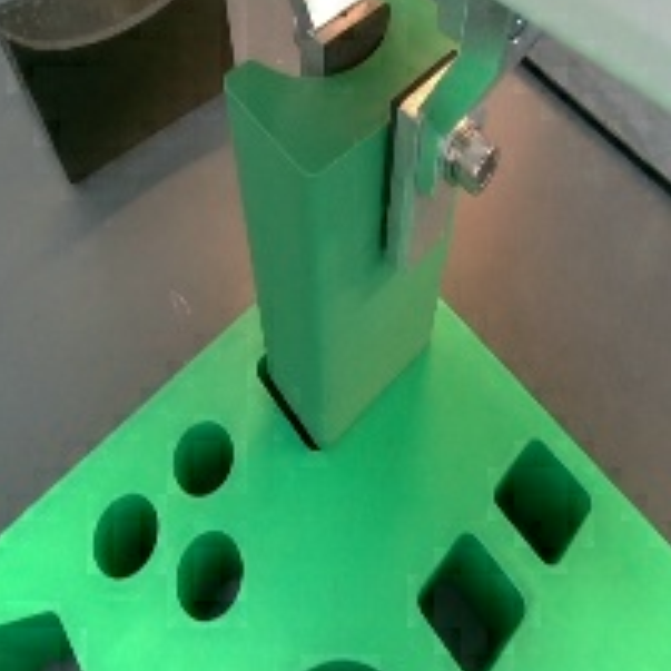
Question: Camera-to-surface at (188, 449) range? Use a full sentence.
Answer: The surface at (188, 449) lies at roughly 0.201 m from the camera.

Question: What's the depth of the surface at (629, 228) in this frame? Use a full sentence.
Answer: From the viewpoint of this photo, the surface at (629, 228) is 0.300 m away.

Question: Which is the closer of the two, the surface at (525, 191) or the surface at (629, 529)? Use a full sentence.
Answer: Of the surface at (525, 191) and the surface at (629, 529), the lower depth value goes to the surface at (629, 529).

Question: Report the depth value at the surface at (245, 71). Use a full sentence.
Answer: Seen from the camera, the surface at (245, 71) lies at a depth of 0.127 m.

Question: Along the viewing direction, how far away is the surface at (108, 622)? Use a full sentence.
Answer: The distance between the lens and the surface at (108, 622) is 0.169 m.

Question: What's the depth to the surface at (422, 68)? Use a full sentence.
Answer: In this image, the depth of the surface at (422, 68) is roughly 0.129 m.

